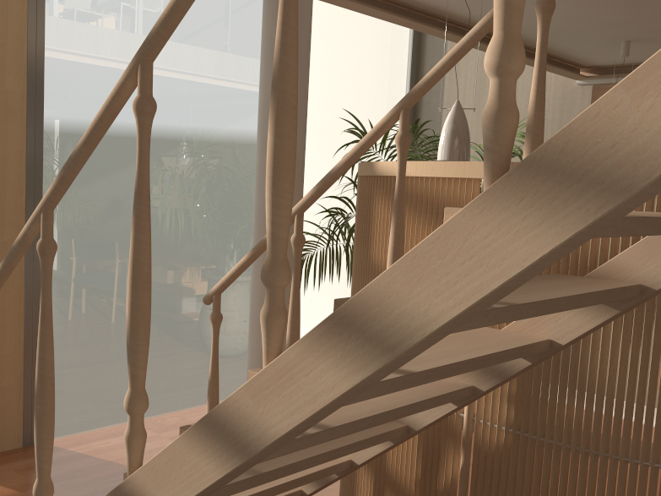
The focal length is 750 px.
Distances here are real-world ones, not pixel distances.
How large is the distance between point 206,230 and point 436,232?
404 cm

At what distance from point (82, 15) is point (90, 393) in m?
2.20

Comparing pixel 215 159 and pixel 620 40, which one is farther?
pixel 215 159

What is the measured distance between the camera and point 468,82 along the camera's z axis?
20.4 feet

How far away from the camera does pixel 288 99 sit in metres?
1.29

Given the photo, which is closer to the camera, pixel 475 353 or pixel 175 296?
pixel 475 353

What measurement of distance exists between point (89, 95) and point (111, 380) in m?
1.72

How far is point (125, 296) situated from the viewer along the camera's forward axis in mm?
4552

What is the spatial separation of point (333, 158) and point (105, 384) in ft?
8.13

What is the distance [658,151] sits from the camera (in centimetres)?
87

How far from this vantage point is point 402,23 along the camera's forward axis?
154 inches

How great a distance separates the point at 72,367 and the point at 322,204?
7.67 ft

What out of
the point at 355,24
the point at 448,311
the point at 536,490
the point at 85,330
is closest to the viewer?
the point at 448,311

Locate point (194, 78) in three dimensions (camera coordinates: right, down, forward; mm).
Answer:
(-873, -1089, 4793)

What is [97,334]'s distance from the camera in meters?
4.43

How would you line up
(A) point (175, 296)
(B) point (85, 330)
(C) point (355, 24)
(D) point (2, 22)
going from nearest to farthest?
1. (D) point (2, 22)
2. (B) point (85, 330)
3. (A) point (175, 296)
4. (C) point (355, 24)

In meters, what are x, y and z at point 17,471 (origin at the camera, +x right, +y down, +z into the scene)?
(-1.62, 1.15, 3.78)

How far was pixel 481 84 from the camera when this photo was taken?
20.2 feet

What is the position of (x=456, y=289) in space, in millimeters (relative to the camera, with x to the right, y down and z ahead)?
(174, 58, 1048)

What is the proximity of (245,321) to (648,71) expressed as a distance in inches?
182

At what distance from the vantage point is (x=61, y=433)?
4.31 meters

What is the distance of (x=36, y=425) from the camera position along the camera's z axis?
6.24 ft

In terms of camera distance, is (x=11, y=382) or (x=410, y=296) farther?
(x=11, y=382)
